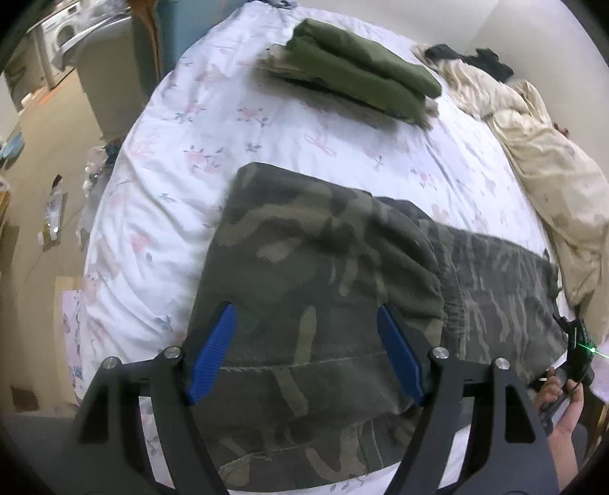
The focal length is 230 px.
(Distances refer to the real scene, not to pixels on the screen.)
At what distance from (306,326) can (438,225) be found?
0.221m

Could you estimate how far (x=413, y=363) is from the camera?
6.7 centimetres

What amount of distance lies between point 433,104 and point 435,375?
0.475 m

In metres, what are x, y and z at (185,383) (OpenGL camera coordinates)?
(-0.039, -0.045, -0.058)

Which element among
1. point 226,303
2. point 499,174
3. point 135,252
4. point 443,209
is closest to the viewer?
point 226,303

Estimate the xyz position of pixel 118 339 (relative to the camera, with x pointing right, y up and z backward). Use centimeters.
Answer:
(-15.3, -7.8, -13.5)

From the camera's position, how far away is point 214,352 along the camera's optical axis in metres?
0.080

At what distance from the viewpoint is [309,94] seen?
345 millimetres

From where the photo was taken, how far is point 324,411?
12.5 centimetres

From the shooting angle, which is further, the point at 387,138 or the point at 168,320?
the point at 387,138

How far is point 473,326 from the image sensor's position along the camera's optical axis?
0.236 m

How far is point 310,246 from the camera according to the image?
17.2 cm

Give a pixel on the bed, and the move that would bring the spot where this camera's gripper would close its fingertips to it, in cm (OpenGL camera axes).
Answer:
(182, 159), offset (-14.1, 13.2, -10.1)

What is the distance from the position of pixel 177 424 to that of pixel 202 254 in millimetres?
174

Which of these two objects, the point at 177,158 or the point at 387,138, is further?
the point at 387,138

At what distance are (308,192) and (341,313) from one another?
0.096 m

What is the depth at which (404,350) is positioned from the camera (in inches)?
2.97

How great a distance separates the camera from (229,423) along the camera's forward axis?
11.0 centimetres

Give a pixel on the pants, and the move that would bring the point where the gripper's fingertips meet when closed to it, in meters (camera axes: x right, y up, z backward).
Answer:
(323, 304), offset (0.013, -0.007, -0.029)
